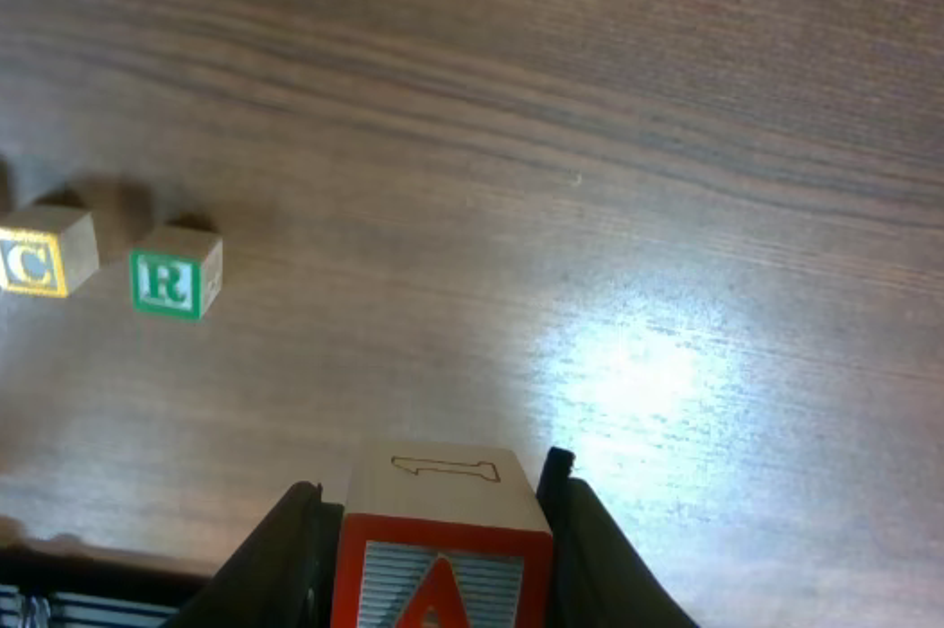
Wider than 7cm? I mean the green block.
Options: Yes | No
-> No
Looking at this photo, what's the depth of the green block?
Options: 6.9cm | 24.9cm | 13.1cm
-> 24.9cm
